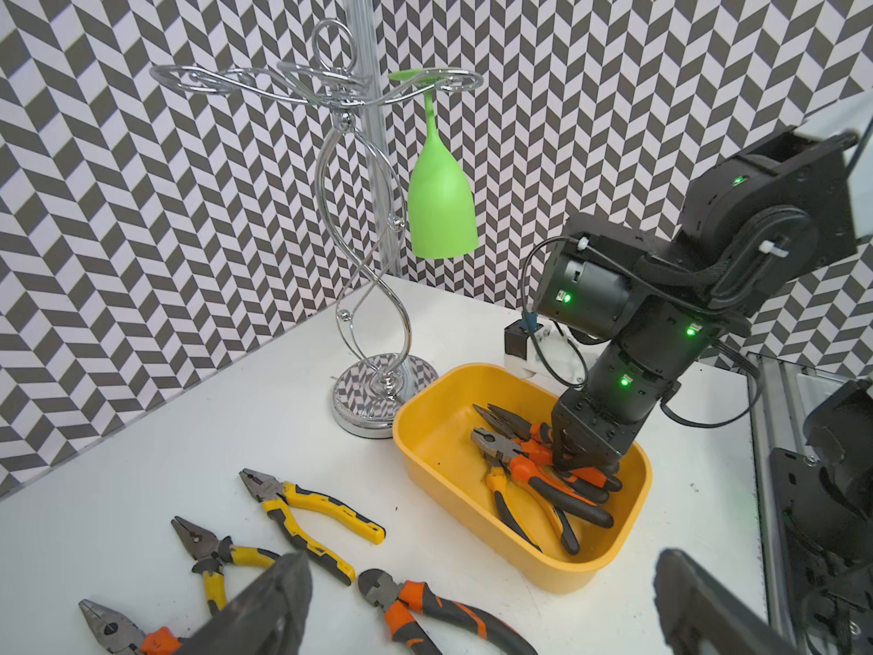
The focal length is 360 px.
The straight-line distance between the gripper tips and the storage box @ (438, 419) is 36.1 centimeters.
Projected onto the approach axis, the distance from the fingertips to the big yellow pliers @ (277, 494) comes to 20.6 centimeters.
The TCP must translate sideways to align with the big yellow pliers @ (277, 494), by 18.8 centimeters left.
